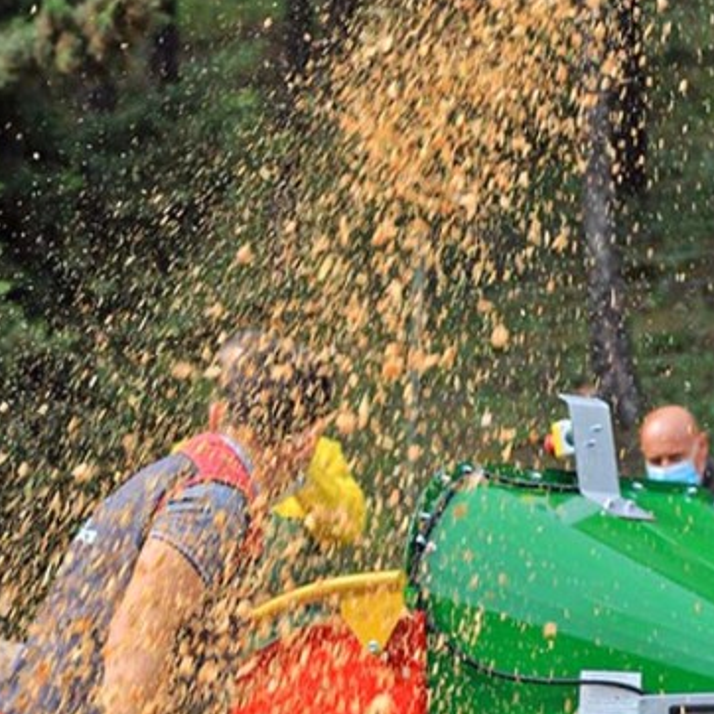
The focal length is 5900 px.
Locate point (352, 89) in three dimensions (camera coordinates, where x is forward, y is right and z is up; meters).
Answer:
(17.79, -0.01, 0.80)

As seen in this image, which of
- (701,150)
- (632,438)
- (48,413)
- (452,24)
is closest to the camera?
(452,24)

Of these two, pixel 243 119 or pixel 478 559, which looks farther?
pixel 243 119

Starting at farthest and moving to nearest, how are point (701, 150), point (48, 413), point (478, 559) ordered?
point (701, 150)
point (48, 413)
point (478, 559)

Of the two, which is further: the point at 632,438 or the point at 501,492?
the point at 632,438

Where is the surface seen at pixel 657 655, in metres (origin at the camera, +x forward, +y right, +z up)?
(12.86, 0.66, -0.65)

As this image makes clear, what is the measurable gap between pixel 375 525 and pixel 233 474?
2.77 metres

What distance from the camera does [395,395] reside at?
25816 mm

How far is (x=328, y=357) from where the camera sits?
1346cm

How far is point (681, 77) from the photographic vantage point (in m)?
45.5

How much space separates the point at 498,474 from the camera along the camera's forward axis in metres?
13.6

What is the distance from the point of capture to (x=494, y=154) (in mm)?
16155

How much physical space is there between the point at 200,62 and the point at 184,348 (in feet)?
7.16

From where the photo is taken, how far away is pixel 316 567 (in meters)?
14.0

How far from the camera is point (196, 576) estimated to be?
1222 cm

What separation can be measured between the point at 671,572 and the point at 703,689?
0.50 m

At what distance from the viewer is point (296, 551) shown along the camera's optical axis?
543 inches

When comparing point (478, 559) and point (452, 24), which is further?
point (452, 24)

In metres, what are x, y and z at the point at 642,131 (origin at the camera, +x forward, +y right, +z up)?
(39.46, 1.90, 1.51)

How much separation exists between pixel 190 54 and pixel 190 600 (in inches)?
669

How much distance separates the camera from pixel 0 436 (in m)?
28.9

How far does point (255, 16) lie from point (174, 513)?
17.1 metres

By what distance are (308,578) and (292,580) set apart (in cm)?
11
